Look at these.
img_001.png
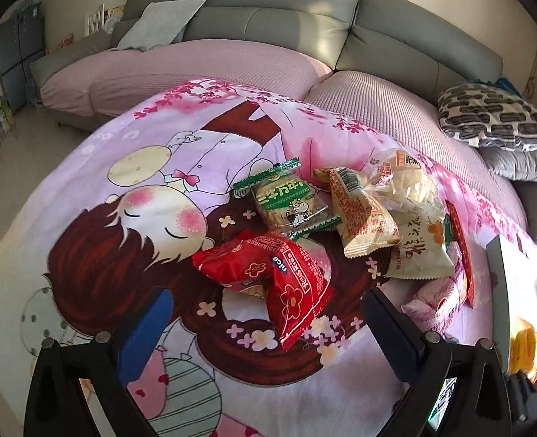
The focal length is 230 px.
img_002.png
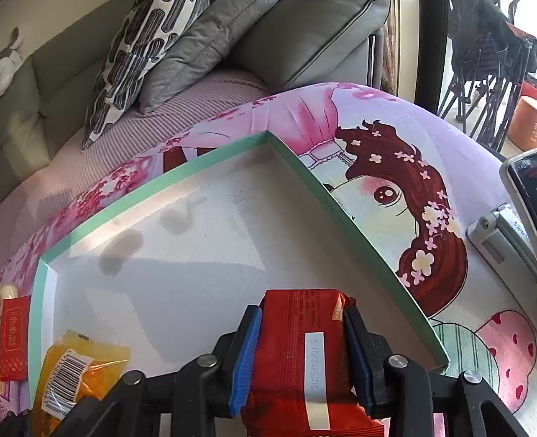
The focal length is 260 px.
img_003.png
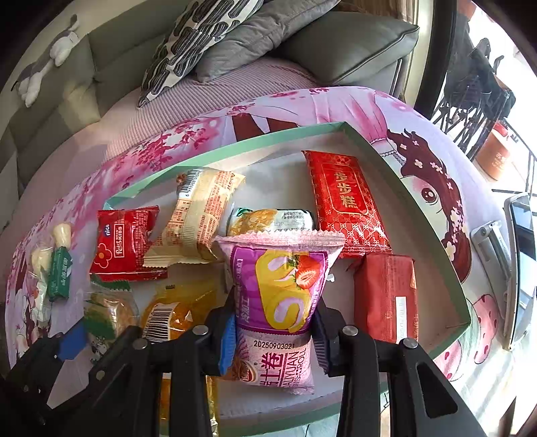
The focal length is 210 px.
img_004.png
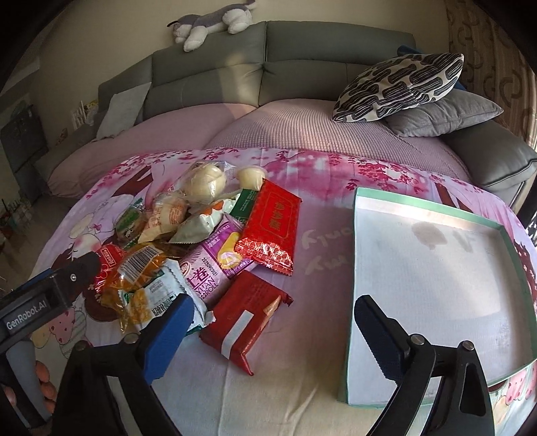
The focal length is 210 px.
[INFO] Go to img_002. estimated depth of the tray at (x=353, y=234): 15 cm.
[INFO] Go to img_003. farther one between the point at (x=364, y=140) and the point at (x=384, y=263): The point at (x=364, y=140).
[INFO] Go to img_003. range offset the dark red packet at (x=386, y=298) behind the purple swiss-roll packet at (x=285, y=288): 2 cm.
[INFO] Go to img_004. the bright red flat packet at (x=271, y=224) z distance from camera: 21 cm.
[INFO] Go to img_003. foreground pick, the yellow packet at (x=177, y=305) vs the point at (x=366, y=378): The point at (x=366, y=378).
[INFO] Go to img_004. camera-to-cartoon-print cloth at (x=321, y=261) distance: 20 cm.
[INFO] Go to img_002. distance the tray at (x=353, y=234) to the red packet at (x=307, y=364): 8 cm.
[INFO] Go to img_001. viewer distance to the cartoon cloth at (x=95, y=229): 15 cm.
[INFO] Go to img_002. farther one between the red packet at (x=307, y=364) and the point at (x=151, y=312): The point at (x=151, y=312).
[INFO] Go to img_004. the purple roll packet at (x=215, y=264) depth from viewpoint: 17 cm.
